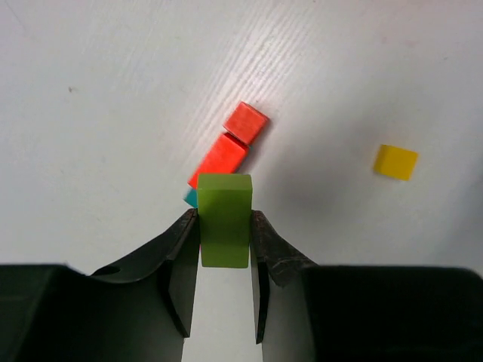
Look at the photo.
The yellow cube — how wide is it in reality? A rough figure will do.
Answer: 0.03 metres
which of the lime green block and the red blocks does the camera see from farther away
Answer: The red blocks
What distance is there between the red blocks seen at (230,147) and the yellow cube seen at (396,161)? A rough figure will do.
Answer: 0.14 metres
